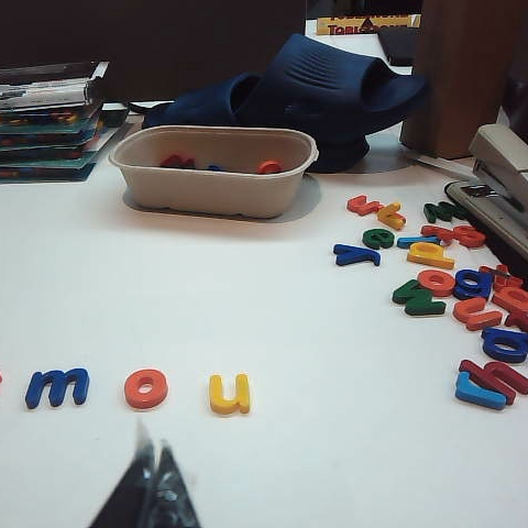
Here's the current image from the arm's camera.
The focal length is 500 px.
gap between jaw tips and the stapler located at (505, 195)? In inches, please. Just the number.
=> 16.2
